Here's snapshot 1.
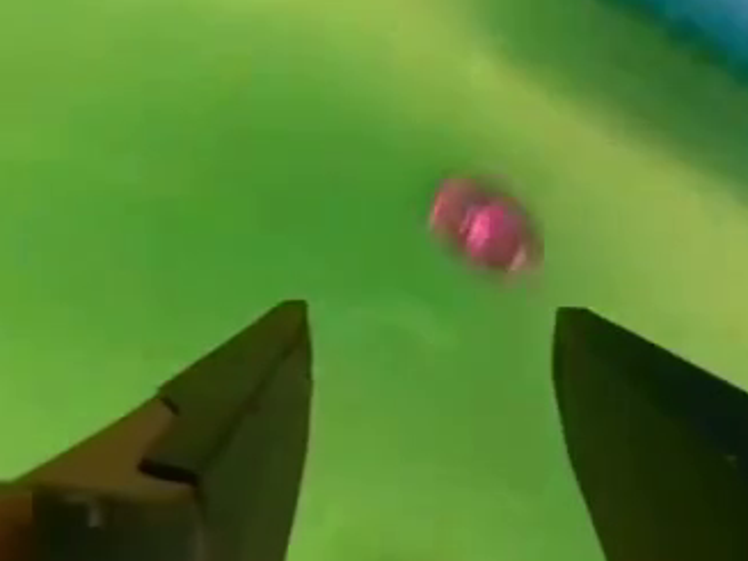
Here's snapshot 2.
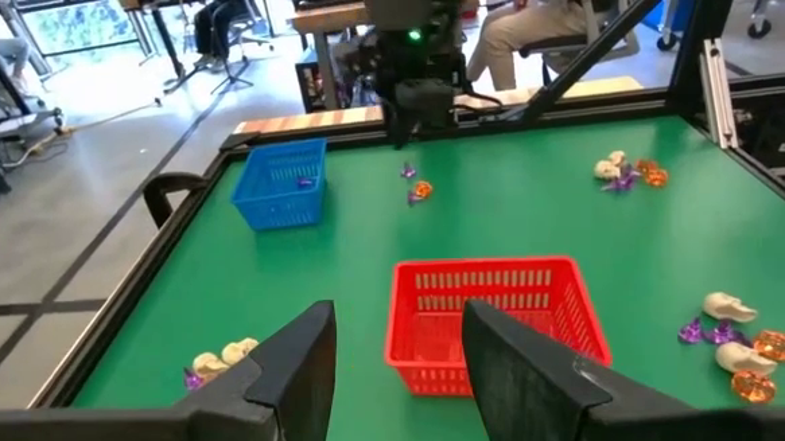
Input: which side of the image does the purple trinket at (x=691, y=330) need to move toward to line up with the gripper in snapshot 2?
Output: left
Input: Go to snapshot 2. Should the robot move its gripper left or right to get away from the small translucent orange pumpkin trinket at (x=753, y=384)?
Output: left
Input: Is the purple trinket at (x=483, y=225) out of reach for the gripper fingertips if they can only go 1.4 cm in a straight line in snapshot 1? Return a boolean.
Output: true
